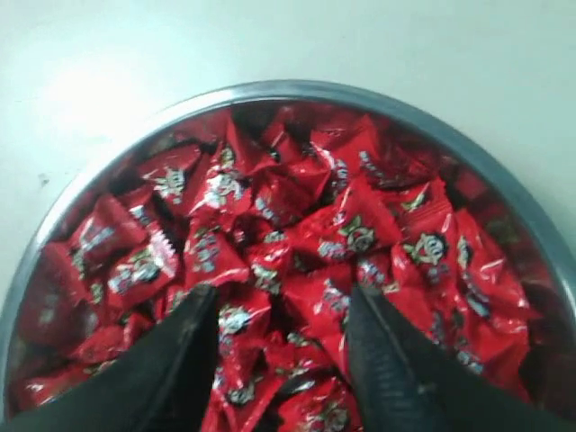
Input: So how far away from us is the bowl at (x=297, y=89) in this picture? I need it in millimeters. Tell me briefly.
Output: Its depth is about 176 mm.
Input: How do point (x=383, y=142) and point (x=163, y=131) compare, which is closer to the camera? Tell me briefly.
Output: Point (x=383, y=142) is in front.
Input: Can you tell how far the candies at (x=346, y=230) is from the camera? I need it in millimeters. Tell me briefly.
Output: 169 mm from the camera.
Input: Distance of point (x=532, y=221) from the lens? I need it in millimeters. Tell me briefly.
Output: It's roughly 148 mm from the lens.
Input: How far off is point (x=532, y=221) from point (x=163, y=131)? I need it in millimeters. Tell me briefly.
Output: Somewhere around 146 mm.
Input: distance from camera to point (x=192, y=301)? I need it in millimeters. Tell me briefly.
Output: I'd estimate 103 mm.
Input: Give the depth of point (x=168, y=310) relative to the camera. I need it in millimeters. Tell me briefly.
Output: Its depth is about 185 mm.
